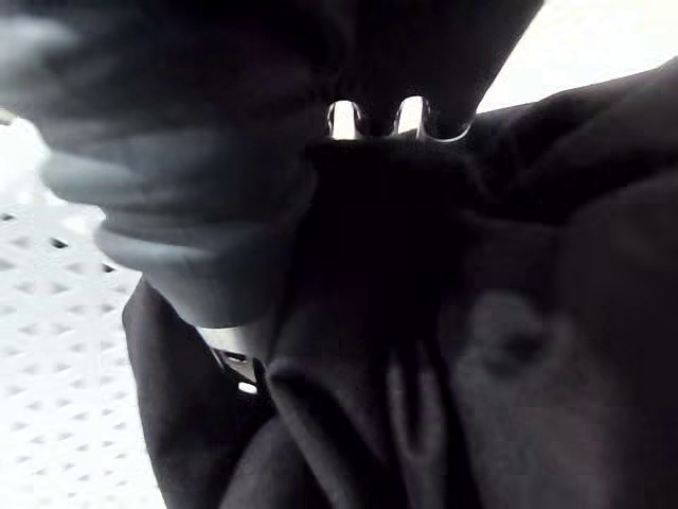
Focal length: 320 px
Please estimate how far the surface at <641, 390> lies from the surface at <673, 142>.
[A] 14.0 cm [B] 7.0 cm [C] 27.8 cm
B
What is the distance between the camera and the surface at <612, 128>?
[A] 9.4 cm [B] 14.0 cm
A
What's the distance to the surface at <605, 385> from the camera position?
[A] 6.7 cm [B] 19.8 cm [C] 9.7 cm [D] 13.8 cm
A
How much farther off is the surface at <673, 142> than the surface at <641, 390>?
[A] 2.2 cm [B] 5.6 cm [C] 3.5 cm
A
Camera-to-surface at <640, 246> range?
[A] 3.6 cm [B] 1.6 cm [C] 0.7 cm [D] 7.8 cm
D
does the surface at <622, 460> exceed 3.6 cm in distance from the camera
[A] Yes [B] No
A
